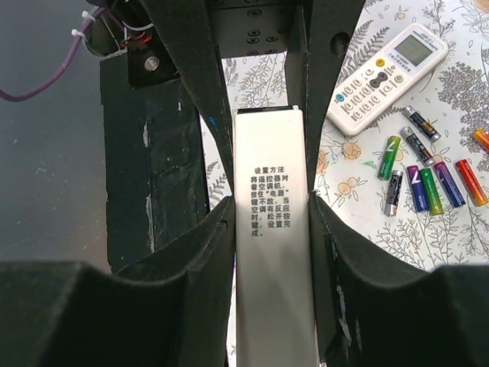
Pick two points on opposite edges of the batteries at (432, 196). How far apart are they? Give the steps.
Real size ≈ 4.3 cm
Edge pixels: (425, 167), (437, 214)
Apparent size = √((437 - 425)² + (214 - 167)²) = 49 px
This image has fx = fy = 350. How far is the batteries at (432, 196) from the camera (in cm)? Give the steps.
Depth = focal length · real size / apparent size = 350 · 4.3 / 49 = 30.7 cm
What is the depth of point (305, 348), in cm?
12.2
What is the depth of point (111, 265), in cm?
37.1
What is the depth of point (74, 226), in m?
0.39
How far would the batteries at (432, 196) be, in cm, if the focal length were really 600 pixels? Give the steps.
Depth = focal length · real size / apparent size = 600 · 4.3 / 49 = 52.7 cm
